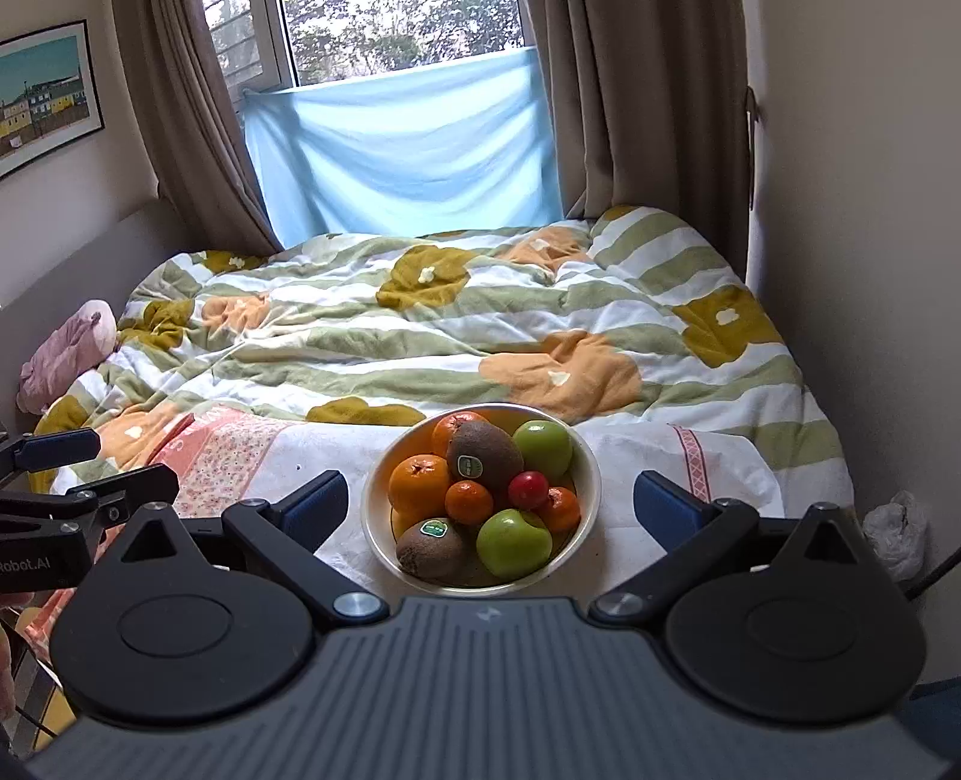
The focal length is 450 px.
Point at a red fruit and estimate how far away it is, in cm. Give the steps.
Position in the image: (529, 489)
Opposite edges: (508, 488), (548, 494)
Size in pixels = √((548 − 508)² + (494 − 488)²) = 40 px
True size ≈ 3.0 cm
Depth = focal length × true size ÷ size in pixels = 450 × 3.0 ÷ 40 = 33.8 cm
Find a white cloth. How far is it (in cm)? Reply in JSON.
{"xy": [637, 450], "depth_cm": 40.1}
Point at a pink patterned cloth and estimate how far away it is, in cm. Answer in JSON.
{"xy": [223, 456], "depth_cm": 47.3}
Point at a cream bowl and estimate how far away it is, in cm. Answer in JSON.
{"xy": [587, 462], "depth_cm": 36.3}
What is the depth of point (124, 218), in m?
1.222
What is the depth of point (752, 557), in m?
0.075
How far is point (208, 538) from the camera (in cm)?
7.5
